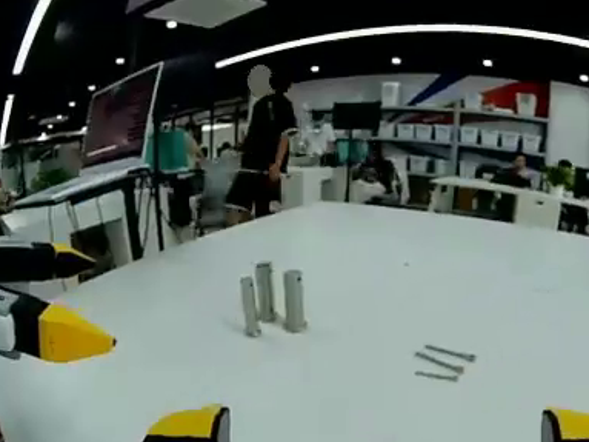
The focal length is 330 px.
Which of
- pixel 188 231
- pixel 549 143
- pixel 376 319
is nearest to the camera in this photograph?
pixel 376 319

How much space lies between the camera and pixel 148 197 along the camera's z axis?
2.03 metres

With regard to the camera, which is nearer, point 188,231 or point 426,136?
point 188,231

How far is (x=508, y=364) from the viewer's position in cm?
23.9

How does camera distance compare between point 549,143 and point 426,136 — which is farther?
point 426,136

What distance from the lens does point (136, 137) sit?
67.2cm

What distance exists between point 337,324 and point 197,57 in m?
1.94

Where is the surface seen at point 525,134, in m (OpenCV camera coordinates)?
(3.543, -1.543, 4.139)

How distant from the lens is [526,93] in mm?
4180

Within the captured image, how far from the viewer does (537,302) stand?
35.7cm

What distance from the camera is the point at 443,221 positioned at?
923 millimetres

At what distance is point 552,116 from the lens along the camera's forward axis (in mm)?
3860

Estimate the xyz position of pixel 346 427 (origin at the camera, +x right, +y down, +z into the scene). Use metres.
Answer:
(0.031, 0.146, 0.196)

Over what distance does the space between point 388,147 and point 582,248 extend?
16.916 feet

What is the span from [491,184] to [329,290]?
3.26 meters

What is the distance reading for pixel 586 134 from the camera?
3.52 meters

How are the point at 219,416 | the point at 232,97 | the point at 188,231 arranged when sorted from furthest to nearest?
1. the point at 232,97
2. the point at 188,231
3. the point at 219,416

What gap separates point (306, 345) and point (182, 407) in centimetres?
14.0

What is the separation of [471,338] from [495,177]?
3.80 metres

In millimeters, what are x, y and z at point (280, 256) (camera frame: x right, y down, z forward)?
(-26, 65, 603)

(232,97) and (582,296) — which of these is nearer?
(582,296)

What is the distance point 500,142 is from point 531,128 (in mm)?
616

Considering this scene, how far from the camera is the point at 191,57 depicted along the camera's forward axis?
1.77 meters
